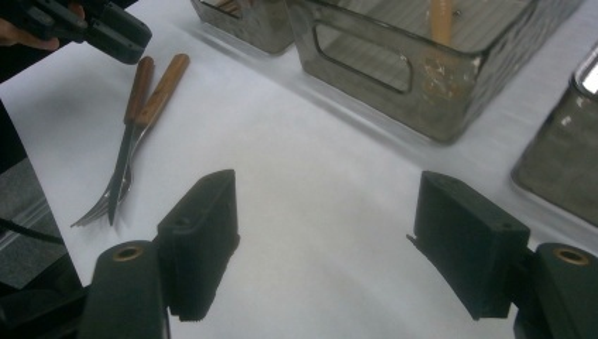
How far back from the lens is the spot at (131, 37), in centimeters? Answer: approximately 28.1cm
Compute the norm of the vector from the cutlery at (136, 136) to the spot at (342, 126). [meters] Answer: approximately 0.185m
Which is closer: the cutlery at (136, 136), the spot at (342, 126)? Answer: the spot at (342, 126)
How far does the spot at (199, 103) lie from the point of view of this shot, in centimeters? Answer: approximately 29.2cm
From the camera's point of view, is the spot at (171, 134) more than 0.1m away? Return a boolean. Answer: true
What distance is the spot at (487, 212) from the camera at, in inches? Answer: approximately 2.9in
